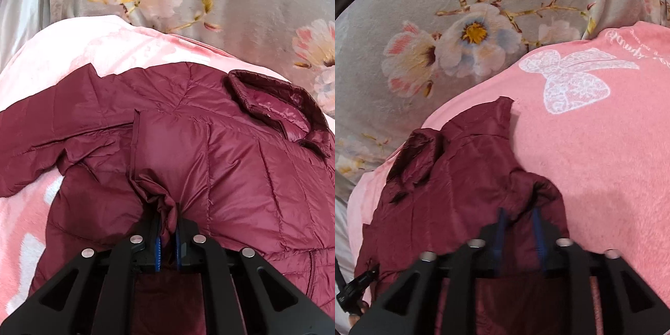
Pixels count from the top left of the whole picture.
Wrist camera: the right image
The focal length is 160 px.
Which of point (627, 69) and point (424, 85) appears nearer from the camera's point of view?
point (627, 69)

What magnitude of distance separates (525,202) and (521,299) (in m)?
0.079

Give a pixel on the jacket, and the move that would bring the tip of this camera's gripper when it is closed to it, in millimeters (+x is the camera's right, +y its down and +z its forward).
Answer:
(455, 185), offset (-71, -19, 59)

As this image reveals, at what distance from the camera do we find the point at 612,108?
156 mm

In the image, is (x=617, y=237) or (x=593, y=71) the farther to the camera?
(x=593, y=71)

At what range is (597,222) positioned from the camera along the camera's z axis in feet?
0.335

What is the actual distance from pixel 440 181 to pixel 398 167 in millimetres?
237

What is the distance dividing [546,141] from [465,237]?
14.1cm

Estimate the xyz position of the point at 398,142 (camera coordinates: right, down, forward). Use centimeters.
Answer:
(-38.4, -9.3, 49.0)

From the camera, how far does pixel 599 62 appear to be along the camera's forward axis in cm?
21.7

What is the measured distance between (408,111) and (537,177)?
18.00 inches

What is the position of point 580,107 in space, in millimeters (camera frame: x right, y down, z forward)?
(103, -81, 185)

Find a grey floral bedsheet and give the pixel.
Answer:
(439, 52)

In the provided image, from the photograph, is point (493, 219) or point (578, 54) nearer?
point (493, 219)

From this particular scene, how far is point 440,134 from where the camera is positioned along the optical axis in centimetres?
28.4

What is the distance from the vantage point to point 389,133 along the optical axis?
440 millimetres

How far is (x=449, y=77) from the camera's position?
0.373 m

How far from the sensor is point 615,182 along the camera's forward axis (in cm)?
11.2

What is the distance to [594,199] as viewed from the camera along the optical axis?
0.378 feet

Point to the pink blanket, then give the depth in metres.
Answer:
[632,168], 0.109 metres
